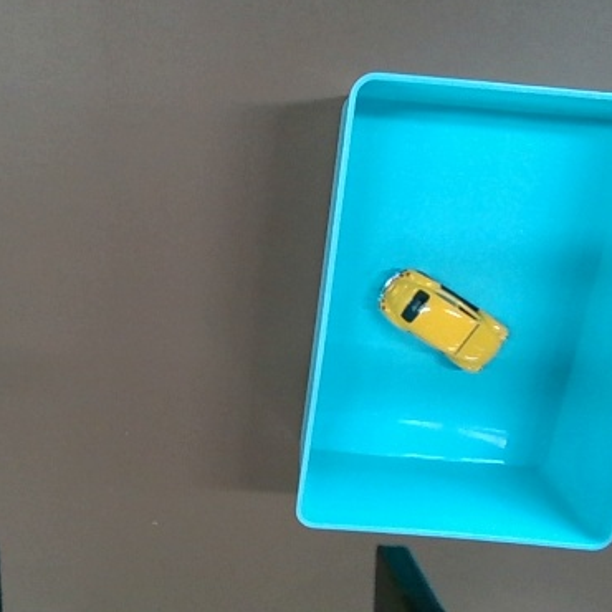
Input: what depth is the car at
Output: 19.2 inches
Input: How much length does the car have?
Output: 4.0 inches
Input: Depth of the bin from the viewer?
Output: 20.1 inches
Input: Hey, how wide's the car?
Output: 1.7 inches
